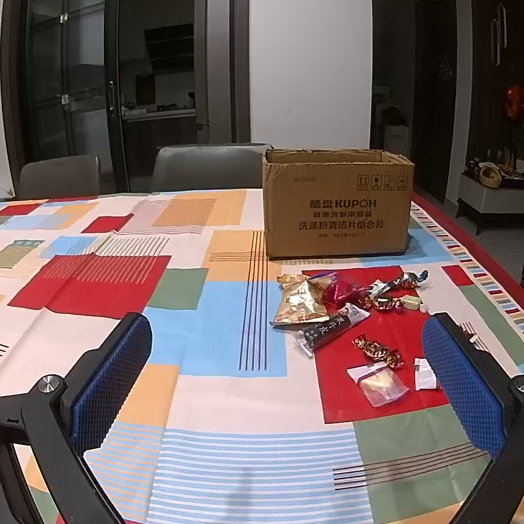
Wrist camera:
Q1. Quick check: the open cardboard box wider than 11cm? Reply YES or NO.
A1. YES.

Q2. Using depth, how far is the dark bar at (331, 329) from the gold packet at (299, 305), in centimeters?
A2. Around 5cm, point to point.

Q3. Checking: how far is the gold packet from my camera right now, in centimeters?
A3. 37cm, roughly.

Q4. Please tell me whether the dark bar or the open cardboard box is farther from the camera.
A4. The open cardboard box is deeper.

